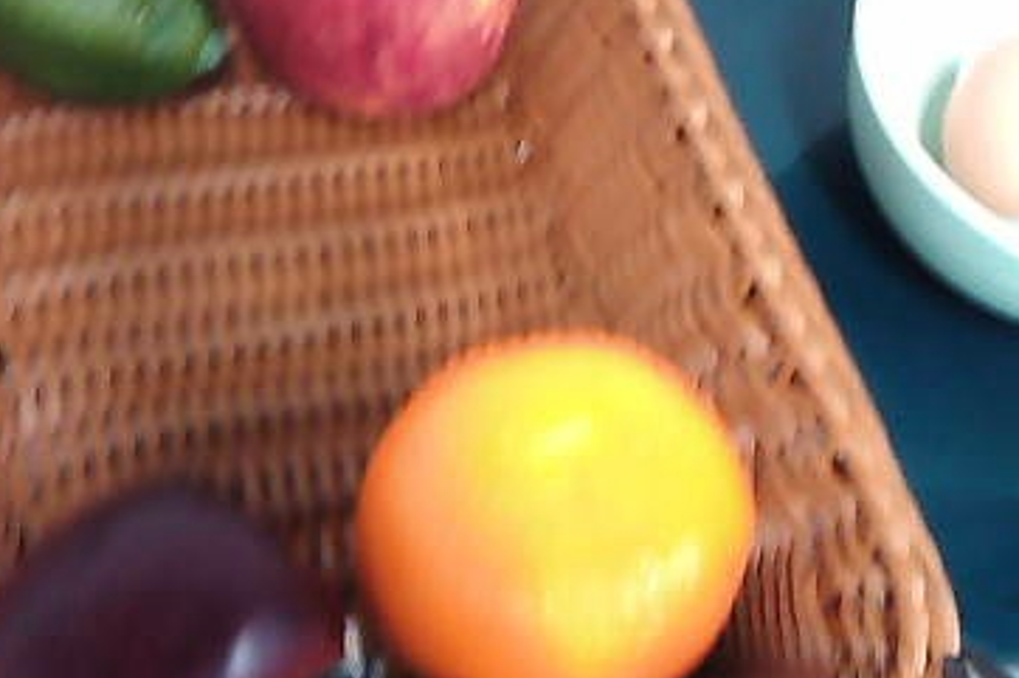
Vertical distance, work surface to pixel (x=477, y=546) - 67 millimeters
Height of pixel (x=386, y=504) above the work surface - 58 millimeters
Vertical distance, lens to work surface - 284 millimeters
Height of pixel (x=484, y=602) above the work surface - 64 millimeters
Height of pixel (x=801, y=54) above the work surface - 0 millimeters
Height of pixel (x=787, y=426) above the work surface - 53 millimeters
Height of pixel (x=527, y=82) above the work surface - 19 millimeters
